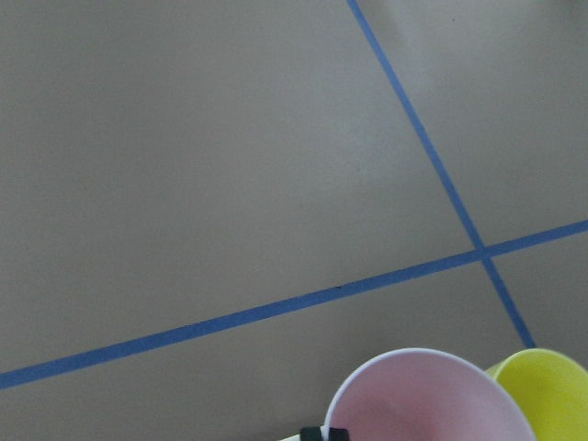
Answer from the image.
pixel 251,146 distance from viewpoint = 381 mm
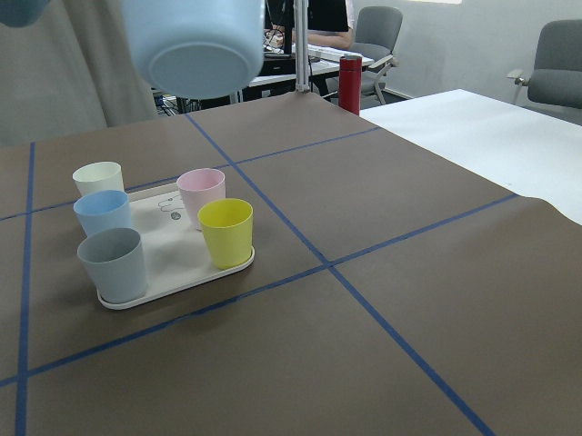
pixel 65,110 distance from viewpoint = 1542 mm
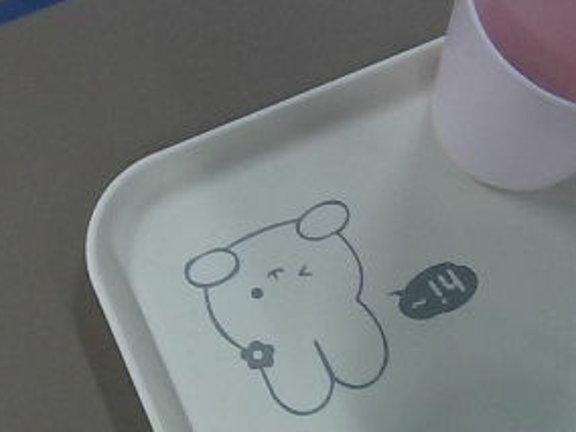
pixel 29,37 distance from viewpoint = 340 mm
